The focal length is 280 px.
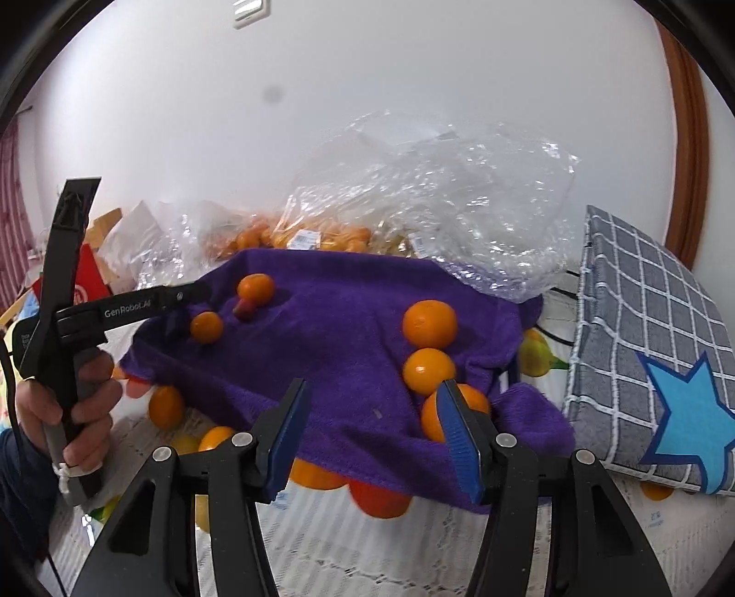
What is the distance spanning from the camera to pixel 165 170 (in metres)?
0.533

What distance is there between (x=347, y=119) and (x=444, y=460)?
48.2 centimetres

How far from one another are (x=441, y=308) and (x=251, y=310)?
0.615 feet

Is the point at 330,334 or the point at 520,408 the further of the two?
the point at 330,334

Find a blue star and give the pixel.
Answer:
(693,423)

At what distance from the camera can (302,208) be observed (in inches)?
16.53

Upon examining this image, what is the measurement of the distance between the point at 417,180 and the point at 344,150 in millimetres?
126

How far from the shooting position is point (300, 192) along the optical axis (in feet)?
1.383

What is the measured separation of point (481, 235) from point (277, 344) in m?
0.239

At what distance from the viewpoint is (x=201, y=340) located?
0.767 ft

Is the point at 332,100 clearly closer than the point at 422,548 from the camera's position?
No

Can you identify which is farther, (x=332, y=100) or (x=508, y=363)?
(x=332, y=100)

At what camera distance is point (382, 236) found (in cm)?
36.3

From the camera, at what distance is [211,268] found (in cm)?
39.6

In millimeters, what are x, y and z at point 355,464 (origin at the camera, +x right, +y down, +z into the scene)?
(-10, 84, 140)

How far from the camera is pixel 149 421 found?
171mm

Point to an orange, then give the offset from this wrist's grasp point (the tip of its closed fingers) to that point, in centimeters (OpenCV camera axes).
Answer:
[477, 398], offset (5.8, 1.2, 1.8)

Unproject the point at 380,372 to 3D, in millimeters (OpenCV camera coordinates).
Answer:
(5, 44, 208)

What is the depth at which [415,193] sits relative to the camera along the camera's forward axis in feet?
1.136
